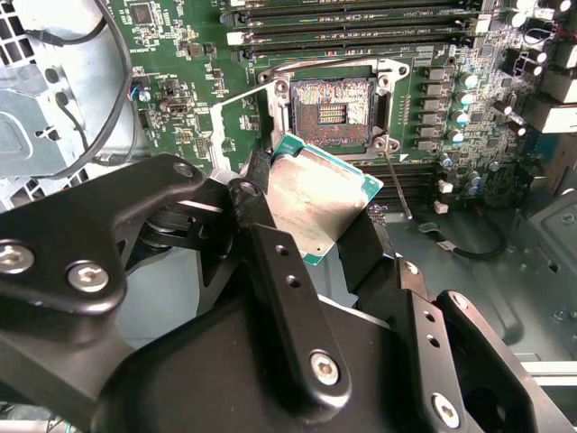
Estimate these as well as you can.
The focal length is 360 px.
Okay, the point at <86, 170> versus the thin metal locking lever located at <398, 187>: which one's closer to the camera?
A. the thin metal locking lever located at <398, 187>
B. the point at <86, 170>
A
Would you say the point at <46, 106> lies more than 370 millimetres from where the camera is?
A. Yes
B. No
B
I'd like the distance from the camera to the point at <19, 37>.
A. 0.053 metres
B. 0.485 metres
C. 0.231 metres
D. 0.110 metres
C
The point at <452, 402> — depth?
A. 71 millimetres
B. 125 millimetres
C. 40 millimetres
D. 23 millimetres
A
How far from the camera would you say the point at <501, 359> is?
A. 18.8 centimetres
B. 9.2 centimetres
B
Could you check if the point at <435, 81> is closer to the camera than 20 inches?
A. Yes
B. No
A
